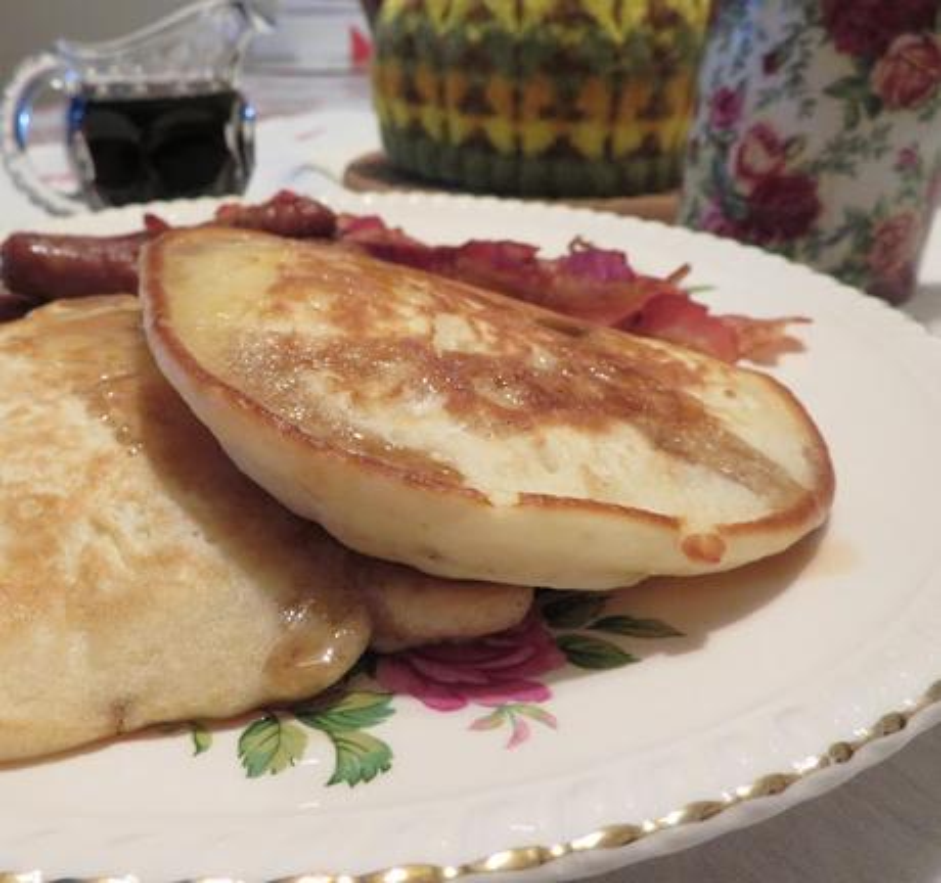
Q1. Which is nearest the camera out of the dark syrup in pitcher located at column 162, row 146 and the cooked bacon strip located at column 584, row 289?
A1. The cooked bacon strip.

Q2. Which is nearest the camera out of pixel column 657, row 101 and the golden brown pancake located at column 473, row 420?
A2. The golden brown pancake located at column 473, row 420.

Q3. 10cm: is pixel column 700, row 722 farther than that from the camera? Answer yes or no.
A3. Yes.

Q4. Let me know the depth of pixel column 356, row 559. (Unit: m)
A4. 0.244m.

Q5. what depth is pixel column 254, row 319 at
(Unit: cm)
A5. 26.0cm.

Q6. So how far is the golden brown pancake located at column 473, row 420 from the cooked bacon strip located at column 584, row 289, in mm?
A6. 111mm.

